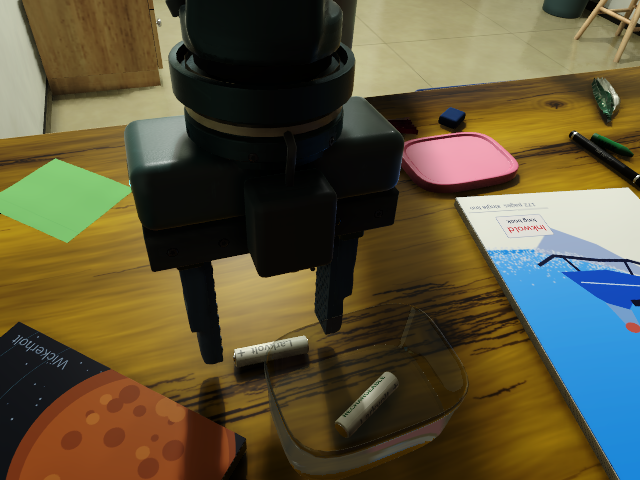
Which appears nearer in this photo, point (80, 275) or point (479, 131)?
point (80, 275)

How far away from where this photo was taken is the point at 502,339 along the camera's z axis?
32.0 cm

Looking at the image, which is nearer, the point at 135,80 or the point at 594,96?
the point at 594,96

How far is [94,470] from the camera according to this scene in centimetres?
23.3

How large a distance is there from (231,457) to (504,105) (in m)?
0.474

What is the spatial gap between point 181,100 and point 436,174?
0.984ft

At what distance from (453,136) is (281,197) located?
34.6 cm

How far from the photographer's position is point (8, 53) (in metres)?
1.432

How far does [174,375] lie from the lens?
0.285 m

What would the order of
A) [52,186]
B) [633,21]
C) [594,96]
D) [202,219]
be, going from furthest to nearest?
[633,21] → [594,96] → [52,186] → [202,219]

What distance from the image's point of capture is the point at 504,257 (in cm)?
36.4

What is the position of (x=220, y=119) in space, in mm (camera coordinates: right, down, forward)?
(-35, -43, 176)

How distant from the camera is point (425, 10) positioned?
301.2cm

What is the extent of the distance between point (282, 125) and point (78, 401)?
0.186 meters

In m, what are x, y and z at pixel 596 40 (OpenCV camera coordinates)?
(1.582, -1.141, 2.844)

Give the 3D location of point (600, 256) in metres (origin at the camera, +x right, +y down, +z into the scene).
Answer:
(0.210, 0.012, 0.372)

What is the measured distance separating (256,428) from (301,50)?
19.5 centimetres

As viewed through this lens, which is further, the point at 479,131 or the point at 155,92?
the point at 155,92

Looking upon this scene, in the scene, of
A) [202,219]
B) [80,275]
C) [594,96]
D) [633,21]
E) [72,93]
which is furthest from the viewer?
[633,21]

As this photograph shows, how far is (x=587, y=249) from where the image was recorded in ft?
1.235

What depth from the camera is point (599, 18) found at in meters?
3.127

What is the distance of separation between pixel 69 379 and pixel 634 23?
3076mm

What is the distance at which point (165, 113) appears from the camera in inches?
76.49
